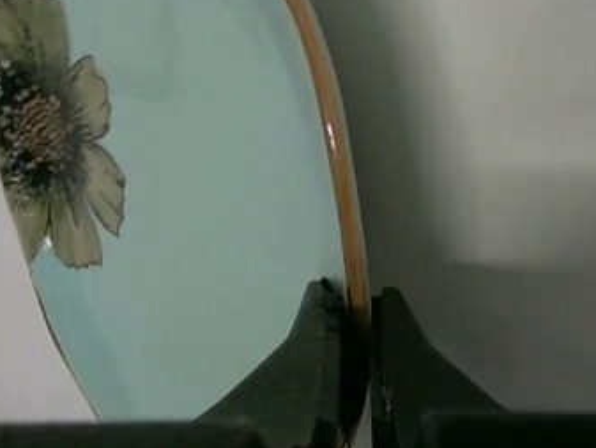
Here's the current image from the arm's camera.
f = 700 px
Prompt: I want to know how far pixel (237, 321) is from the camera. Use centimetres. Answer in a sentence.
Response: In this image, the depth of pixel (237, 321) is roughly 19.5 cm.

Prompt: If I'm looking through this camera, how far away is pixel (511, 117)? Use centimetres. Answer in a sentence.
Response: Measured from the camera, pixel (511, 117) is 12.5 cm away.

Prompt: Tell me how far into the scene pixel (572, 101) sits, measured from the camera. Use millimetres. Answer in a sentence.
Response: From where the picture was taken, pixel (572, 101) is about 116 mm away.

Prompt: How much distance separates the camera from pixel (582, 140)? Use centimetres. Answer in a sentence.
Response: The distance from the camera to pixel (582, 140) is 11.6 cm.

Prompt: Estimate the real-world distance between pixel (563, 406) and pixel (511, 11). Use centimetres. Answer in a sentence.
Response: Taking depth into account, pixel (563, 406) and pixel (511, 11) are 7.6 cm apart.

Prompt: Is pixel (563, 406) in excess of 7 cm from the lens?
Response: Yes.

